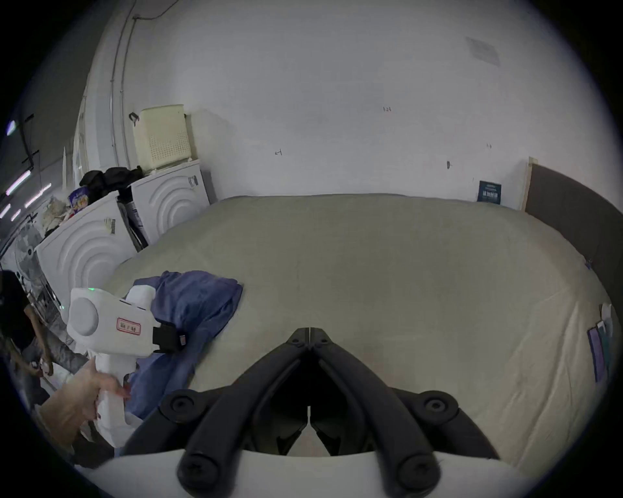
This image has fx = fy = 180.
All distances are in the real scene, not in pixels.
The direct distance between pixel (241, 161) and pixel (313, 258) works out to 1.035 metres.
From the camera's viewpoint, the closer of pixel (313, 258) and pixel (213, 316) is pixel (213, 316).
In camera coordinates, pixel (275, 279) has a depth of 0.387 metres.
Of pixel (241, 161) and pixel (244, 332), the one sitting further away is pixel (241, 161).
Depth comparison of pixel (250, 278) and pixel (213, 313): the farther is pixel (250, 278).
